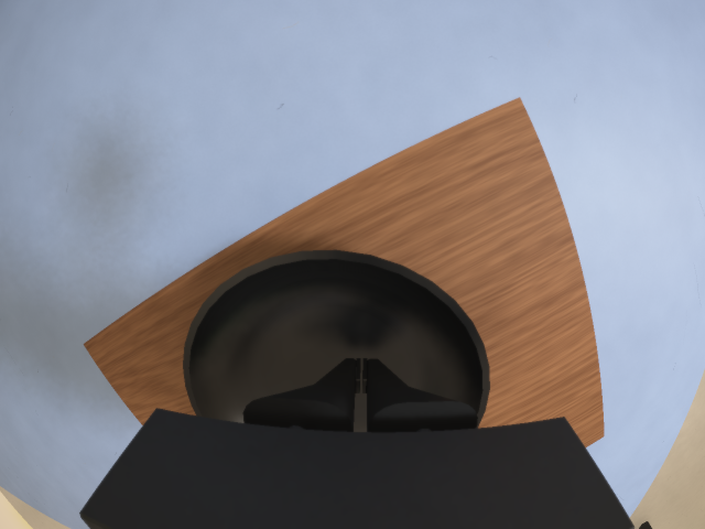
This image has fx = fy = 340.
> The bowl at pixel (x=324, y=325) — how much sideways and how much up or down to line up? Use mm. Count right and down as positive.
-16, -13
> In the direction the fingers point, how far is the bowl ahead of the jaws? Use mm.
9
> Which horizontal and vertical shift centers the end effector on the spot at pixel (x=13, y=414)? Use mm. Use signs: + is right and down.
-347, 124
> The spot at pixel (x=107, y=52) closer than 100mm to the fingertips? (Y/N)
N
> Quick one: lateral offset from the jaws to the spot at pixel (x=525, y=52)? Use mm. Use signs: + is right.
68
